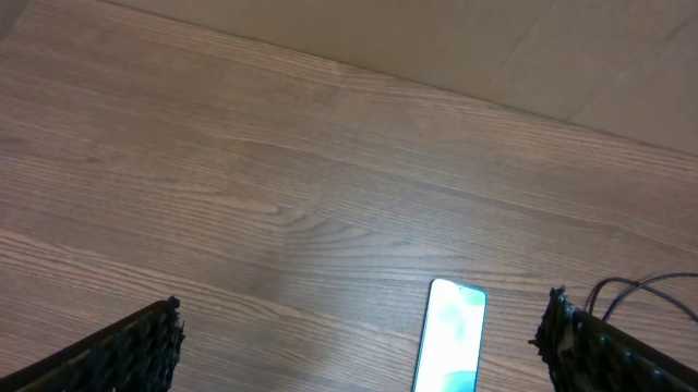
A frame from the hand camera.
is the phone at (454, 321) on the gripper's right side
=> yep
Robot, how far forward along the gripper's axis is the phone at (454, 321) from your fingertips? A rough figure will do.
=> Estimated 27 centimetres.
